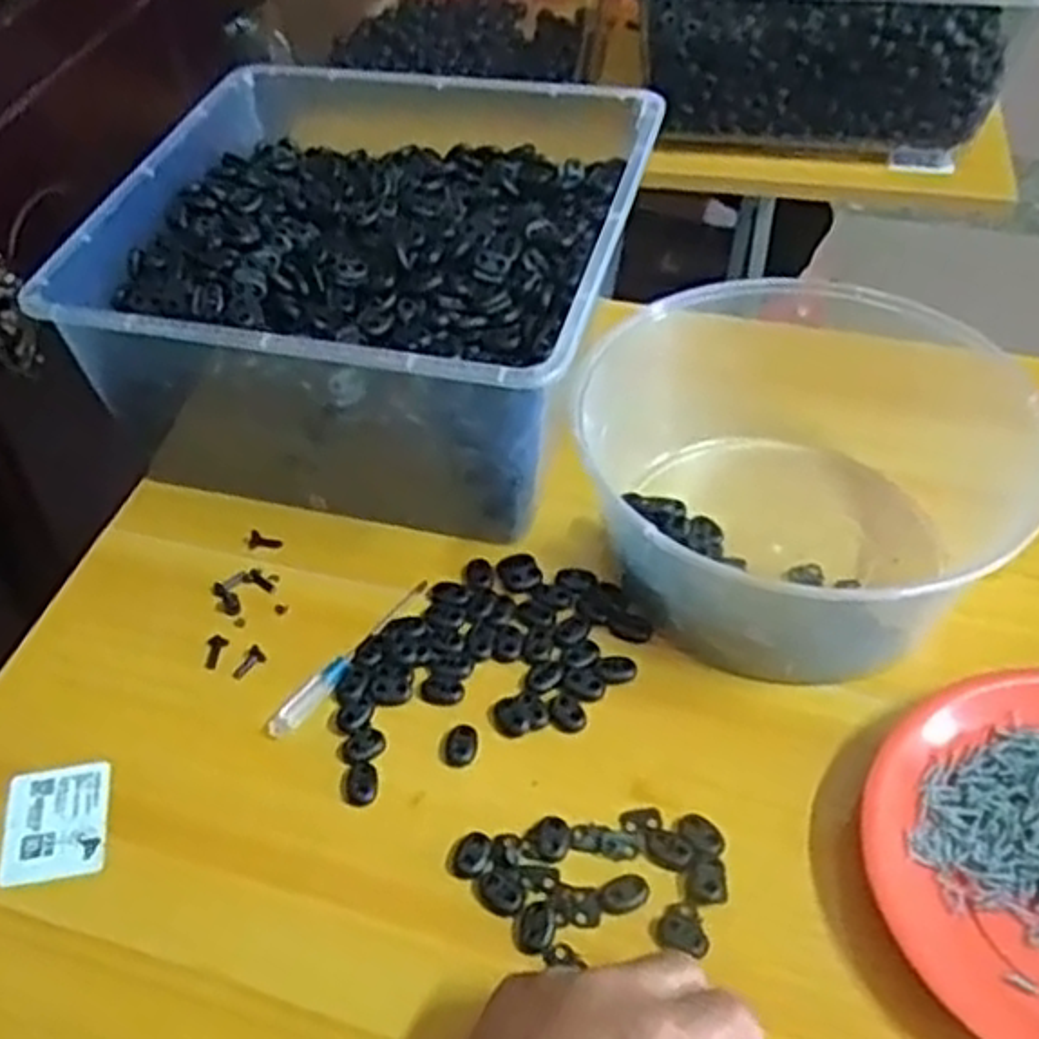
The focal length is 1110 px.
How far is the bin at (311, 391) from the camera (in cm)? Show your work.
Edge pixels: (20, 291), (603, 291)
Real size ≈ 36.0 cm
Apparent size = 603 − 20 = 583 px
Depth = focal length × real size ÷ apparent size = 1110 × 36.0 ÷ 583 = 68.5 cm
